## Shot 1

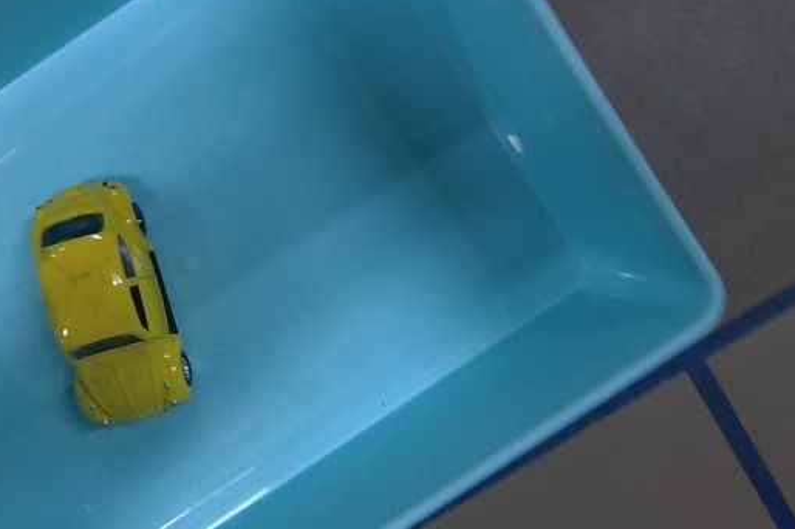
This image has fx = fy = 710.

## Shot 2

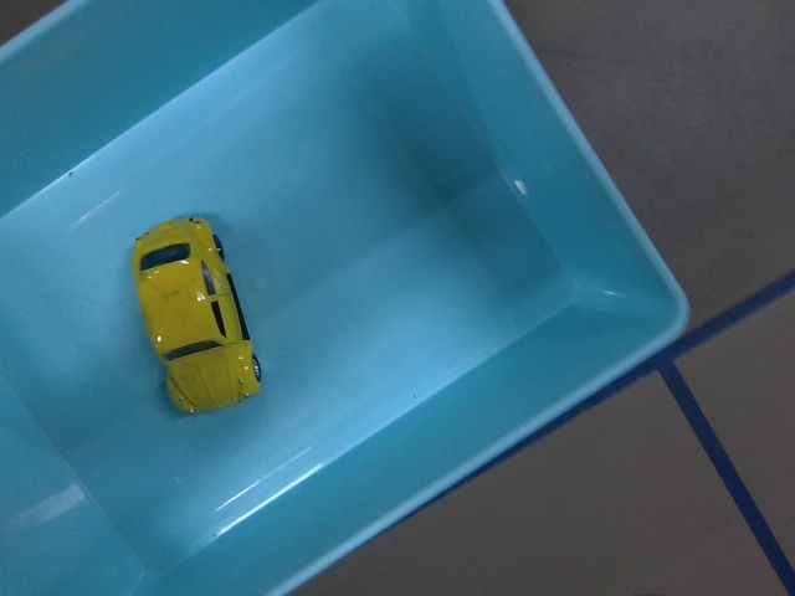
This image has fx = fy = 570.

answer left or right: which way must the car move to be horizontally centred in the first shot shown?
right
